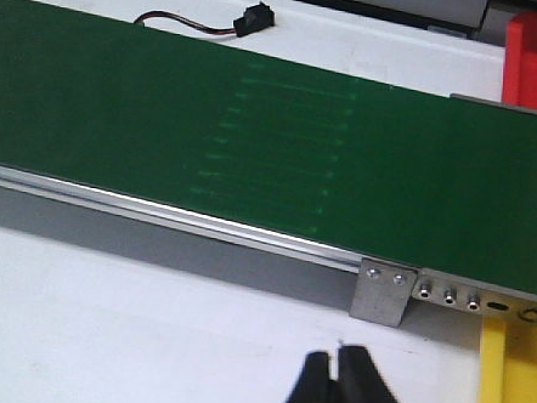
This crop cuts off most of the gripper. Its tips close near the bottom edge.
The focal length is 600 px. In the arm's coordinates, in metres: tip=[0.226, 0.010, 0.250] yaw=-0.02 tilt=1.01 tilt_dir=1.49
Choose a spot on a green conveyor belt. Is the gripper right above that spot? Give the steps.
Green conveyor belt: at (388, 172)
Spot straight below the gripper: below the picture
Gap right in the picture ≈ 0.047 m
Gap up in the picture ≈ 0.214 m
Picture right, in the arm's axes = (cos(yaw), sin(yaw)) = (cos(-0.02), sin(-0.02)) = (1.000, -0.020)
Picture up, in the arm's axes = (-sin(yaw), cos(yaw)) = (0.020, 1.000)
Move = gap right × picture right + gap up × picture up = 0.047 × (1.000, -0.020) + 0.214 × (0.020, 1.000) = (0.051, 0.213) m
Target = tip + move = (0.226, 0.010) + (0.051, 0.213) = (0.277, 0.223) m
Length of the move = √(0.051² + 0.213²) = 0.219 m
Lined up (within 0.02 m)? 0.219 ≥ 0.02, so no
